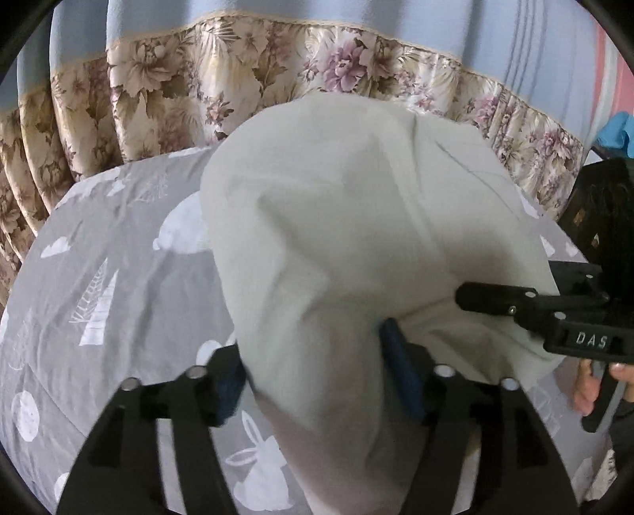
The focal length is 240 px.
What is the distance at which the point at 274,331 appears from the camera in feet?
0.331

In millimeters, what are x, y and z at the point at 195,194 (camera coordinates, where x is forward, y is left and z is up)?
(282, 157, 84)

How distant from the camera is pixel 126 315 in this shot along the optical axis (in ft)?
0.583

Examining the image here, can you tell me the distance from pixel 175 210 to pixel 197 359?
0.184 m

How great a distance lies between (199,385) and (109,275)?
227 mm

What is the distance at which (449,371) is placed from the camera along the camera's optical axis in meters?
0.074

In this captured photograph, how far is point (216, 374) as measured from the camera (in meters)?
0.077

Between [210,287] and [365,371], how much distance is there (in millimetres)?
165

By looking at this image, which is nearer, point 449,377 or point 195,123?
point 449,377

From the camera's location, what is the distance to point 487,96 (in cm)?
42.7

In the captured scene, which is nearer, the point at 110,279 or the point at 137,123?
the point at 110,279

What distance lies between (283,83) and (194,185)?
0.320m

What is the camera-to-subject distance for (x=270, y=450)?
0.447 ft

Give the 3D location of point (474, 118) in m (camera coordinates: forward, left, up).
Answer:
(0.497, -0.448, 0.400)

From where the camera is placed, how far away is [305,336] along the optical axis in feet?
0.319

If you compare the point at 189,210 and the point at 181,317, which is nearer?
the point at 181,317

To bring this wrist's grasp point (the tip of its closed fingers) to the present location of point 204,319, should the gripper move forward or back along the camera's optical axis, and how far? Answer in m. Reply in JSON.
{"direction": "forward", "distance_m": 0.062}

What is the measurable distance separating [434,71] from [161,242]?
2.106 feet

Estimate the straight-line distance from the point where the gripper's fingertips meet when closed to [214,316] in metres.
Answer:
0.111

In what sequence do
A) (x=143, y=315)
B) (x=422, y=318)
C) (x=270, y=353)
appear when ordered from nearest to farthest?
1. (x=270, y=353)
2. (x=422, y=318)
3. (x=143, y=315)

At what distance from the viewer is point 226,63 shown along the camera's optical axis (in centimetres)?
27.7

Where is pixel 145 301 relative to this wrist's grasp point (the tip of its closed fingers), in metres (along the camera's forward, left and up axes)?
(0.060, 0.164, -0.005)

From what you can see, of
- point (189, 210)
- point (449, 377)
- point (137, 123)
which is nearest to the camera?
point (449, 377)

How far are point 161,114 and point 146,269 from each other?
37.0cm

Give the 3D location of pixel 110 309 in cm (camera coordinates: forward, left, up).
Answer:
(17.6, 20.7, -5.0)

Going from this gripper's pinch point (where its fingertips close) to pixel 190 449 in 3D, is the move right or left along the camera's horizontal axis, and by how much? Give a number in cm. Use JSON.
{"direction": "left", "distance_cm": 3.2}

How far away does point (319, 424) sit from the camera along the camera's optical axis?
84 mm
